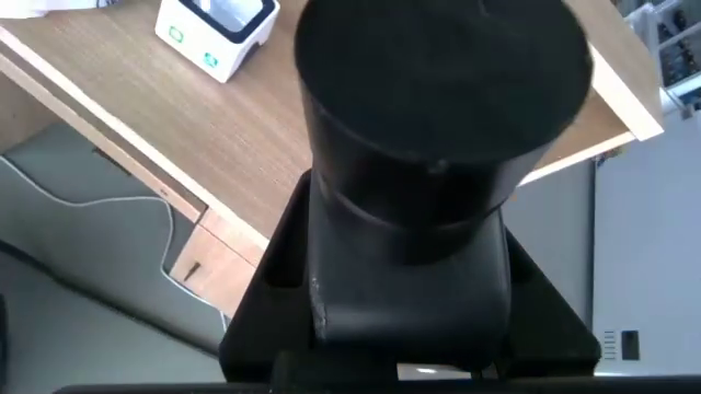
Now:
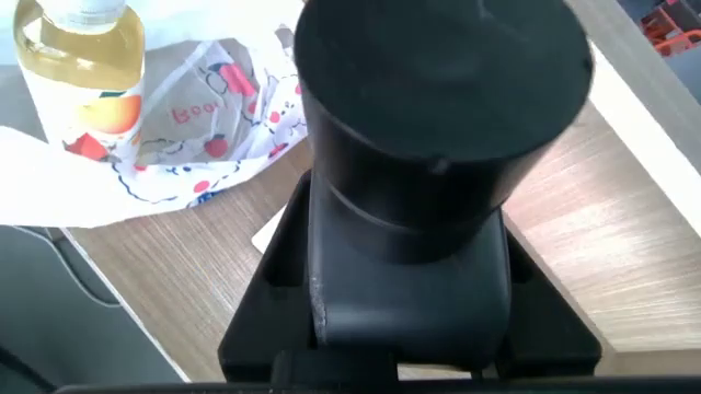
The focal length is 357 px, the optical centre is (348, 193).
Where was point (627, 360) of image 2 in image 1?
hidden
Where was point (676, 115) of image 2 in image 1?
out of view
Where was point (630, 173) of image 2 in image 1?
out of view
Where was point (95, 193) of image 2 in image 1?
out of view
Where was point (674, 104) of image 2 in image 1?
out of view
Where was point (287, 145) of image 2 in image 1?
out of view
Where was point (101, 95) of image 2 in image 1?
out of view
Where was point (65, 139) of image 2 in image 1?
out of view
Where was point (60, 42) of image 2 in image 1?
out of view
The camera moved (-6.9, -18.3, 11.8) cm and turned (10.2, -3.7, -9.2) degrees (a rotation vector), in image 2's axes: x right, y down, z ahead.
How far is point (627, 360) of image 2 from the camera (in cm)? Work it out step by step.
Match in image 1: hidden, so can't triangulate
Depth ≈ 55.0 cm
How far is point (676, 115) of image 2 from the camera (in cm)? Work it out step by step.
Match in image 1: out of view, so can't triangulate
Depth ≈ 30.6 cm
